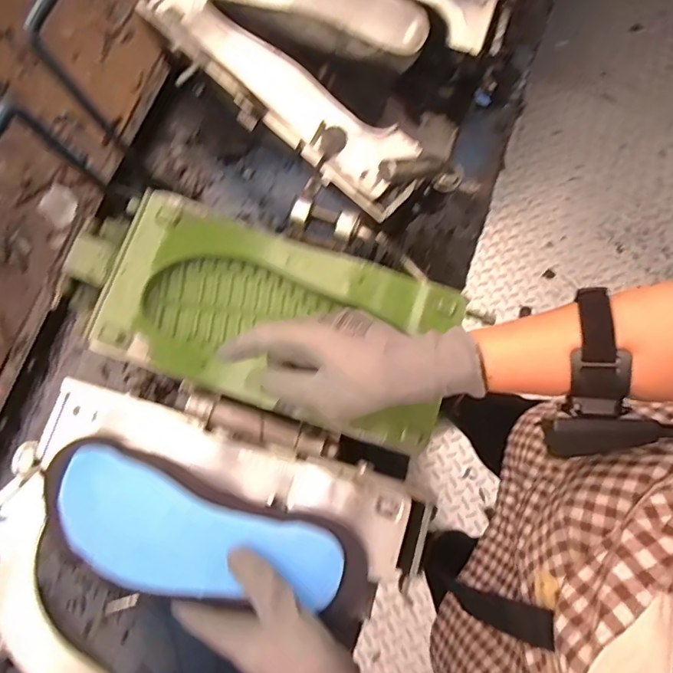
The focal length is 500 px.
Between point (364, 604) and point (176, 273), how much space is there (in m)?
0.447

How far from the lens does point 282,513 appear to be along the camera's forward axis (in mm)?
461

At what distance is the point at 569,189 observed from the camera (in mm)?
1496

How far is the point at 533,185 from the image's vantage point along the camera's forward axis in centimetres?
148.4

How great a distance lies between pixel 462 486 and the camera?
1295 mm

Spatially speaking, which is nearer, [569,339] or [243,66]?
[569,339]

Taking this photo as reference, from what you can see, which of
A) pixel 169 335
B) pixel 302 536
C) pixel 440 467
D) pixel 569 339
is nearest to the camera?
pixel 569 339

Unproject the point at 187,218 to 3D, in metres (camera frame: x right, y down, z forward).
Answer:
(-0.151, -0.119, 0.505)

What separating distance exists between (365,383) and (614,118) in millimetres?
1633

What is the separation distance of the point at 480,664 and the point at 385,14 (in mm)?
705

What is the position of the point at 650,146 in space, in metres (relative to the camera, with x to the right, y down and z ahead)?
(0.981, -0.593, 1.558)

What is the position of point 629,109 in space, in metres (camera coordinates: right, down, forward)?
(0.926, -0.718, 1.575)

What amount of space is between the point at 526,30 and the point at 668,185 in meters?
1.023

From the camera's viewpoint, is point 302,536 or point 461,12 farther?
point 461,12

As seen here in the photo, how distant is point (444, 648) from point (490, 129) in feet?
2.284

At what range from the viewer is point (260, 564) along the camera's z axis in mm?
423

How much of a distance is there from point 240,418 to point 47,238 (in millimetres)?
458

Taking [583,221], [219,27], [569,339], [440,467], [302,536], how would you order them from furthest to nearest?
[583,221], [440,467], [219,27], [302,536], [569,339]

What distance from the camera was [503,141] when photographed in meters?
0.746

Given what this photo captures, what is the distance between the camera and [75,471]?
0.438 m

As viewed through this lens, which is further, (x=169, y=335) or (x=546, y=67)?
(x=546, y=67)

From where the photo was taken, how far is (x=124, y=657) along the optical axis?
1.834ft

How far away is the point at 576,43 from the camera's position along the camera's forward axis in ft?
5.463
